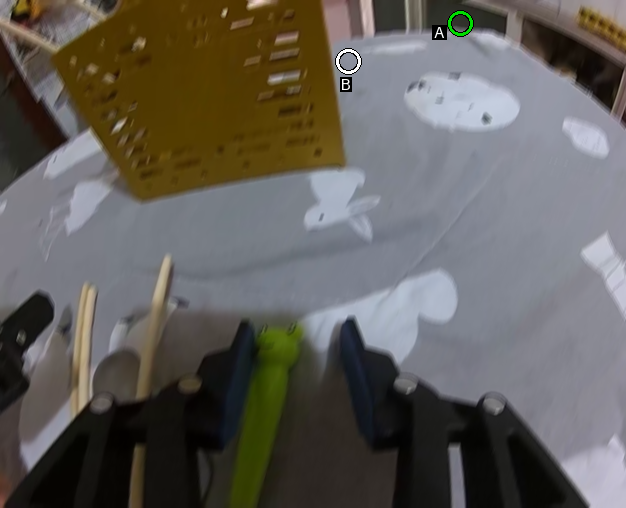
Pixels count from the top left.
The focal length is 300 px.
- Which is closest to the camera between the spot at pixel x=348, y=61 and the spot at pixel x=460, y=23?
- the spot at pixel x=348, y=61
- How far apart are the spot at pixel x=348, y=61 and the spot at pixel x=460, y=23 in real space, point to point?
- 122.4 centimeters
